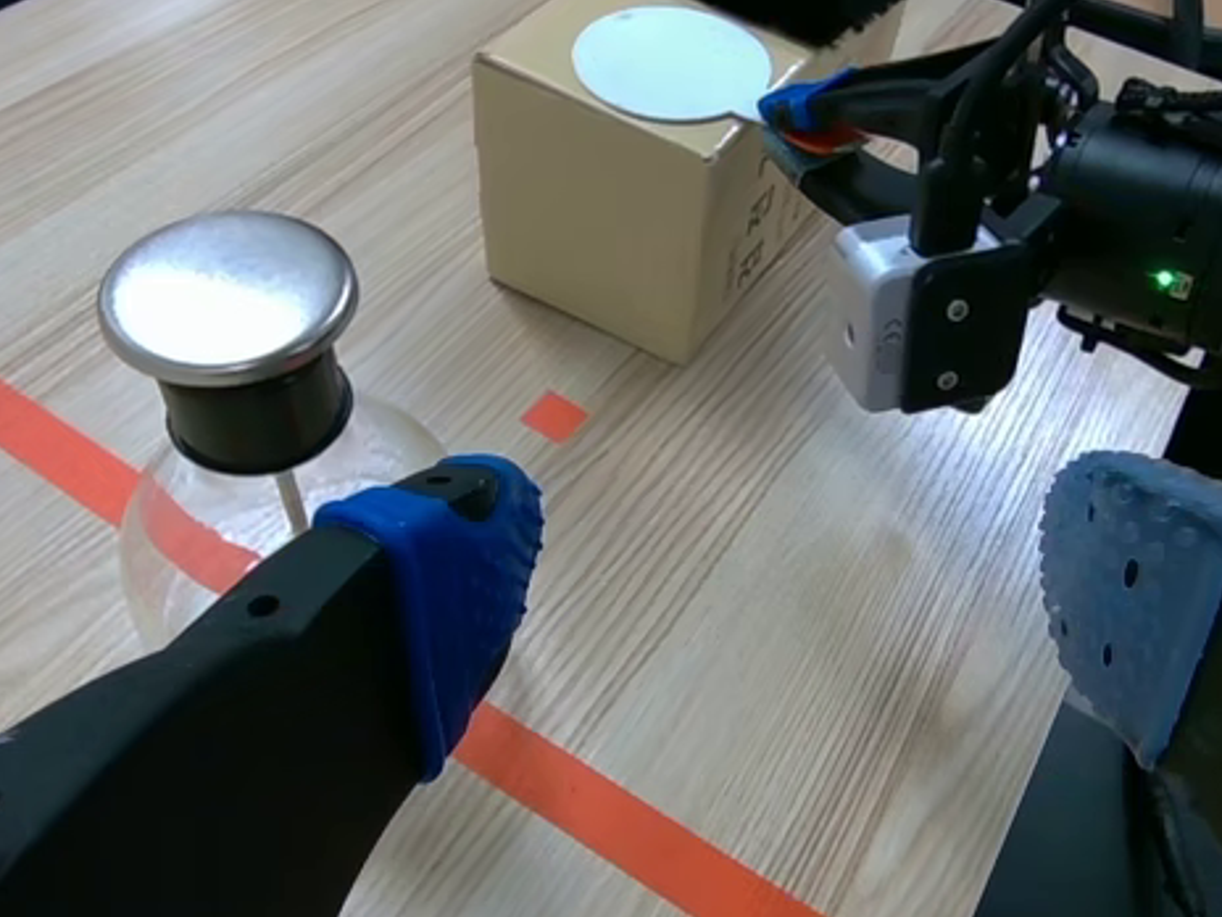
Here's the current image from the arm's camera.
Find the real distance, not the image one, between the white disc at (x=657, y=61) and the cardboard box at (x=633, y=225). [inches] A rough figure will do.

2 inches

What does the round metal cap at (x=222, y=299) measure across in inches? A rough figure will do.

2 inches

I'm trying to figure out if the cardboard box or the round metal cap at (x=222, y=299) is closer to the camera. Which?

The round metal cap

